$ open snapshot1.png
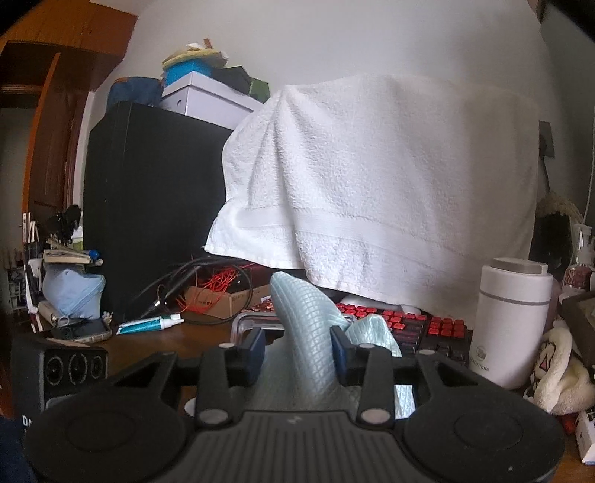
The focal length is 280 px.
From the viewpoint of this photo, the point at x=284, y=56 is six hundred sixty-two millimetres away.
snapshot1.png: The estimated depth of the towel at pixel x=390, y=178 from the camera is four hundred twenty-seven millimetres.
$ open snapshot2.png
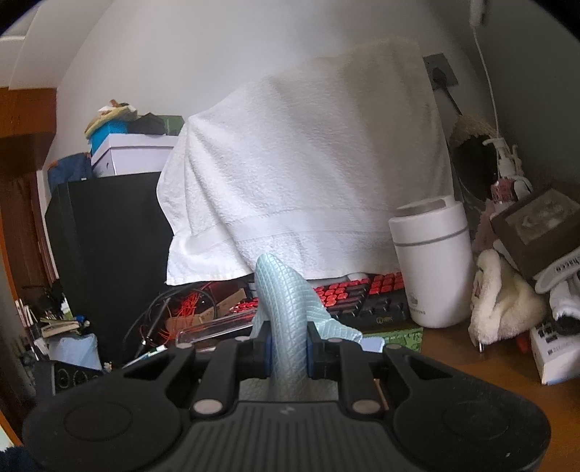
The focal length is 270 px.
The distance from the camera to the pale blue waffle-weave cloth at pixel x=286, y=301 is one hundred twenty-seven millimetres.
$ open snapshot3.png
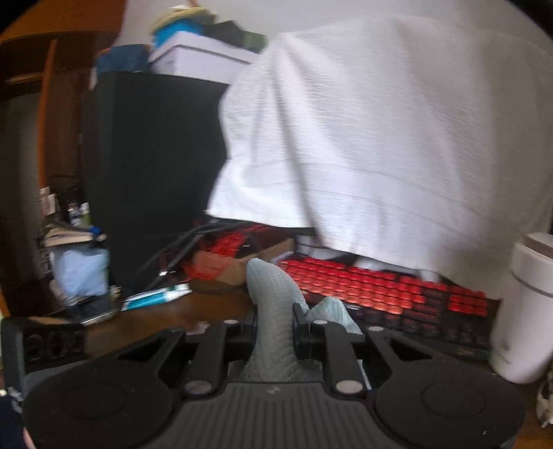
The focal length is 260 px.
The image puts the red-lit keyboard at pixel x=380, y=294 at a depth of three hundred fifteen millimetres.
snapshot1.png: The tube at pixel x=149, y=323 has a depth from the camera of four hundred two millimetres.
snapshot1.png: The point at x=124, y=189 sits three hundred ninety-seven millimetres from the camera.
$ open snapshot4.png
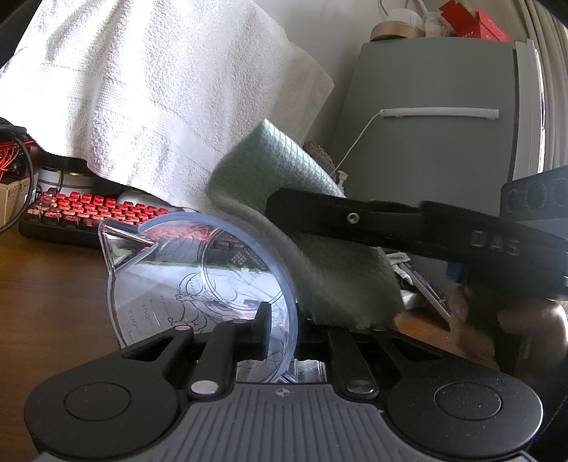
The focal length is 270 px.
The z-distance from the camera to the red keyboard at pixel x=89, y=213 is two hundred forty-four millimetres.
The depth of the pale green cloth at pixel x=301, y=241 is one hundred eleven millimetres.
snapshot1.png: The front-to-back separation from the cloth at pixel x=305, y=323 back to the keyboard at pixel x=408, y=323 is two hundred fifty-two millimetres.
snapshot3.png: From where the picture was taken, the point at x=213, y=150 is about four hundred eighty-three millimetres away.
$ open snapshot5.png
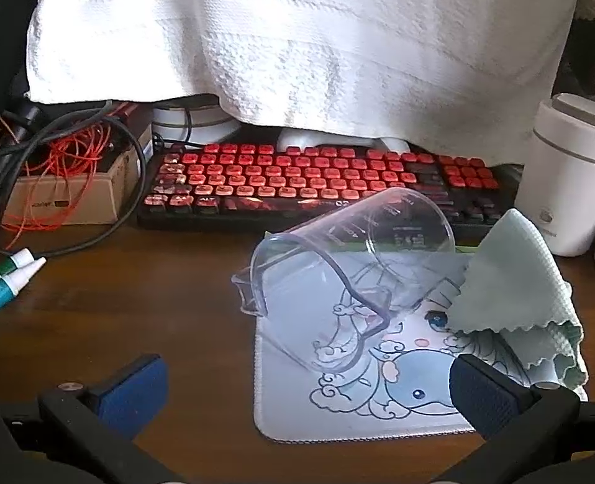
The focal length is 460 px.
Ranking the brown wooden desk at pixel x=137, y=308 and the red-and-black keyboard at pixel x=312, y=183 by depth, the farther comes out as the red-and-black keyboard.
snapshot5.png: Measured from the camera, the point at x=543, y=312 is two hundred fifty-one millimetres away.
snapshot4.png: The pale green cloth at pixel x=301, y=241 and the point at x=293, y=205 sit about sixteen millimetres from each other.
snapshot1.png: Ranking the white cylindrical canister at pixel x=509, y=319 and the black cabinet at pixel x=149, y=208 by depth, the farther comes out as the black cabinet.
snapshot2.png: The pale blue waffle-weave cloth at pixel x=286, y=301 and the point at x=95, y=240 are five hundred seventeen millimetres apart.
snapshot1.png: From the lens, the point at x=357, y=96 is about four hundred twenty-one millimetres away.
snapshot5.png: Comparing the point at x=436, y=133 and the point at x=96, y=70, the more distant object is the point at x=436, y=133.
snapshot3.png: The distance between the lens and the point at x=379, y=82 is two hundred ninety-nine millimetres.
